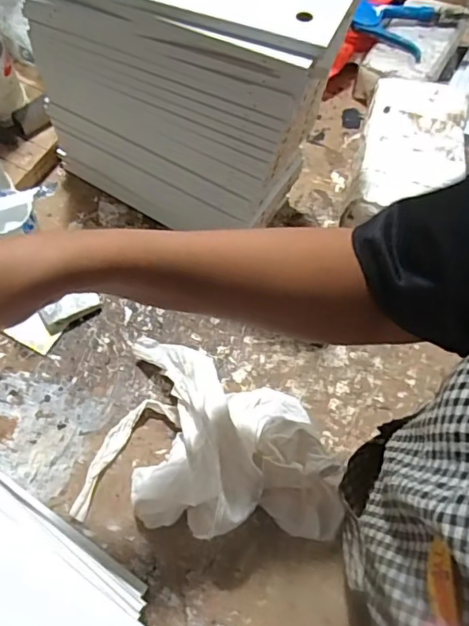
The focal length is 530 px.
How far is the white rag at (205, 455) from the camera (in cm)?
51.9
